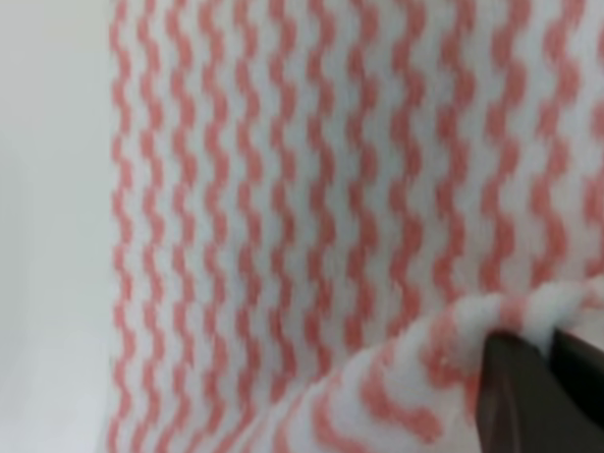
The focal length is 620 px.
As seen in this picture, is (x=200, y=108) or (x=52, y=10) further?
(x=52, y=10)

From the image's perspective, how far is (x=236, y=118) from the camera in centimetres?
18.9

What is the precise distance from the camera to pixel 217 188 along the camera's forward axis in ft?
0.627

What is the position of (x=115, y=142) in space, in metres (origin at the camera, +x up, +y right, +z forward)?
(0.033, -0.072, 0.242)

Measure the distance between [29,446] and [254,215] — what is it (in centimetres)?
15.8

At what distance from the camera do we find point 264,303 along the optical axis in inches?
7.17

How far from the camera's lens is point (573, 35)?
0.164m

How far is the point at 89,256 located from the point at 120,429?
75 millimetres

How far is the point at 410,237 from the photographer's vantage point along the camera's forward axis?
0.540ft

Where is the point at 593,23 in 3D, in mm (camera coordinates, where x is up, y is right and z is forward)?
(54, 77, 168)

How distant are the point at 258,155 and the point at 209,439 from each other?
0.284 feet

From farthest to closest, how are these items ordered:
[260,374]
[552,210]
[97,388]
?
[97,388]
[260,374]
[552,210]

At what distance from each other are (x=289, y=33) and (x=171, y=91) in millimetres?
55

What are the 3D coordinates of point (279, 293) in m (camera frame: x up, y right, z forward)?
(-0.020, -0.007, 0.180)

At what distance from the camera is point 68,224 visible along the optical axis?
25.5 centimetres

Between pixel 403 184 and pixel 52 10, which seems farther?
pixel 52 10

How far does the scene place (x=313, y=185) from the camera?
6.96 inches

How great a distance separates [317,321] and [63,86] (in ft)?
0.520

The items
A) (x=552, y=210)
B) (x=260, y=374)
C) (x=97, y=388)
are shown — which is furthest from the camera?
(x=97, y=388)

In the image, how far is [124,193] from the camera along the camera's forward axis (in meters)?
0.239

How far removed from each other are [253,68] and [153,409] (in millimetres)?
111

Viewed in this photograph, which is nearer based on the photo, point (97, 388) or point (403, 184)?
point (403, 184)

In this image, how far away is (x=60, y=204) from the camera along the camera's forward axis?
257 mm
